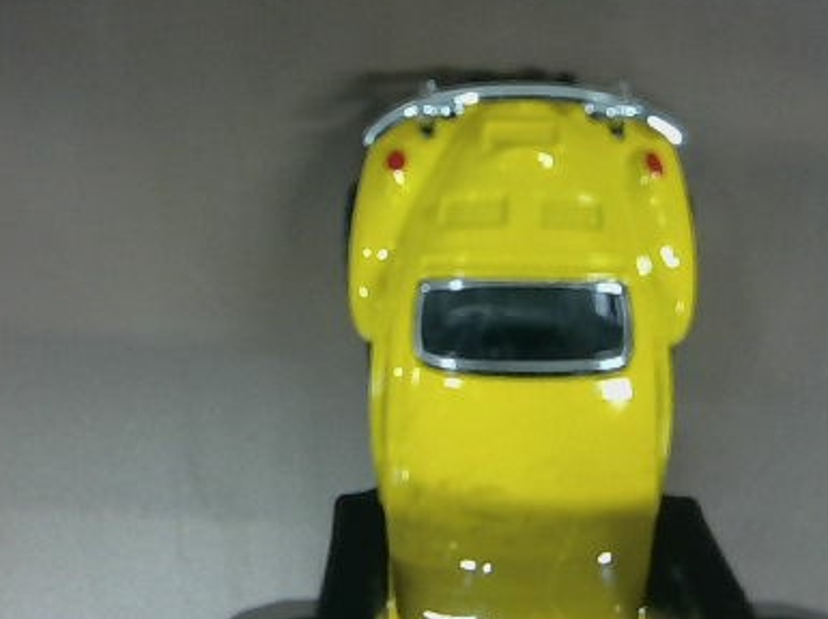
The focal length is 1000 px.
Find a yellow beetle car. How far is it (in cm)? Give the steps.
Pixel: (515, 422)
Endpoints: (368, 390), (674, 390)
Apparent size = 674 - 368 = 306 px
Physical size ~ 4.0 cm
Distance from the camera = focal length * physical size / apparent size = 1000 * 4.0 / 306 = 13.1 cm
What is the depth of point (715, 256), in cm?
14.7
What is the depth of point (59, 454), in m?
0.175
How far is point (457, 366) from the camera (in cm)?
12.6
